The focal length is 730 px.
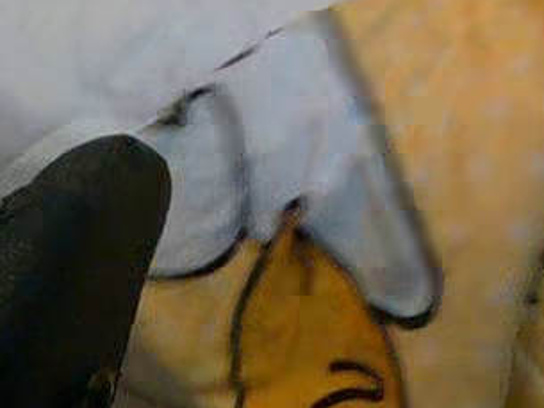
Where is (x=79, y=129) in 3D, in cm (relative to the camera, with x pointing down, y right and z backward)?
(-4.5, -11.5, -44.8)

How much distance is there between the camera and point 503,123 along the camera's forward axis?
29.8 centimetres

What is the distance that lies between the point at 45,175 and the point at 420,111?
10.14 inches

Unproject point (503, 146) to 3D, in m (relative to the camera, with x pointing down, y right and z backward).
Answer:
(-0.023, 0.096, -0.295)

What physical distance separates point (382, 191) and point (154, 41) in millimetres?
202

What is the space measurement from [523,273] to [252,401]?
0.535ft

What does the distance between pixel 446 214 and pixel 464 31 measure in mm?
105

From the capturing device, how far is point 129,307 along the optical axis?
0.304 feet

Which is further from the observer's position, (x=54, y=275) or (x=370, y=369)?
(x=370, y=369)

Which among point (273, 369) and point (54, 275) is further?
point (273, 369)

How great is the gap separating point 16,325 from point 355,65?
309 millimetres

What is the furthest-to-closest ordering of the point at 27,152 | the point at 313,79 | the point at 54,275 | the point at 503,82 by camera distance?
the point at 27,152
the point at 313,79
the point at 503,82
the point at 54,275

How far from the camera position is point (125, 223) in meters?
0.089

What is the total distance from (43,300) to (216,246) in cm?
31.0

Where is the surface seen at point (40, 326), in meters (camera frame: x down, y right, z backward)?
(0.011, -0.020, -0.068)

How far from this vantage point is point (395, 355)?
1.055 ft

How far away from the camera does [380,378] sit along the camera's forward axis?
0.329m

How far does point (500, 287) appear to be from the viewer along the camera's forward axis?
0.291 meters

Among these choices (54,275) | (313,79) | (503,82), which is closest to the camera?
(54,275)

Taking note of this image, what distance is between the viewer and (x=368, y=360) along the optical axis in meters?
0.333

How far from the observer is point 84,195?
0.081m

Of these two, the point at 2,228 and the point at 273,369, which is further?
the point at 273,369

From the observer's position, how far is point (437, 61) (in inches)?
13.43
